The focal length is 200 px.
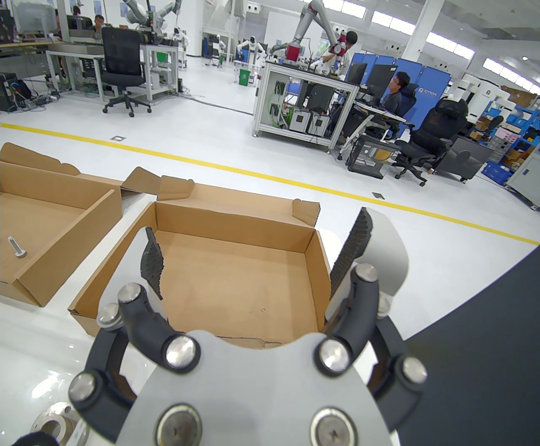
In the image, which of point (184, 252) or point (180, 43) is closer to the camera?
point (184, 252)

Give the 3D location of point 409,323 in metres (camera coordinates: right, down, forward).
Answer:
(0.939, 0.654, 1.164)

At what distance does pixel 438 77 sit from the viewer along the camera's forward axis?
3.774 metres

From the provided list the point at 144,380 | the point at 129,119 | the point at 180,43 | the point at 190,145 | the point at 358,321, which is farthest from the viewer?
the point at 180,43

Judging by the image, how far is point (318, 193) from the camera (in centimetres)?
200.6

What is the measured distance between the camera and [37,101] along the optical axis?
8.375ft

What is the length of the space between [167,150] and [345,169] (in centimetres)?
214.2

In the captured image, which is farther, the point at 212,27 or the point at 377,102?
the point at 212,27

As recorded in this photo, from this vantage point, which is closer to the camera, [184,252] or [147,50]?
[184,252]

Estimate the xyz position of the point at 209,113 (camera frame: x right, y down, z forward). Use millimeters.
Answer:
(-765, -1646, 3199)

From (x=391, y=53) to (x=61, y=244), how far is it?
319.81 inches

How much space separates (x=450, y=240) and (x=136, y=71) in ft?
14.148

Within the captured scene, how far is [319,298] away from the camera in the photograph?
329mm

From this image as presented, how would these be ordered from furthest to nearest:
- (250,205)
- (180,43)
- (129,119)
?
(180,43), (129,119), (250,205)

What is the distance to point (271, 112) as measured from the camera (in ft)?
8.696

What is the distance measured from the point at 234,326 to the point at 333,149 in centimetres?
310.3

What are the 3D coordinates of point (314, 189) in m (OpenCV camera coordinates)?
(0.580, -0.282, 2.064)

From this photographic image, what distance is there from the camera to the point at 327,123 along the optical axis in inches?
104.17

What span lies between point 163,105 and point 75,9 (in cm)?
262.1

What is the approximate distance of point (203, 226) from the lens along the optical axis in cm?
40.2

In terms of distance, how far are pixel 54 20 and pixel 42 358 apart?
5272 millimetres

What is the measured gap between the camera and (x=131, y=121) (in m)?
2.534

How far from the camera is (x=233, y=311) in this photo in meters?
0.308
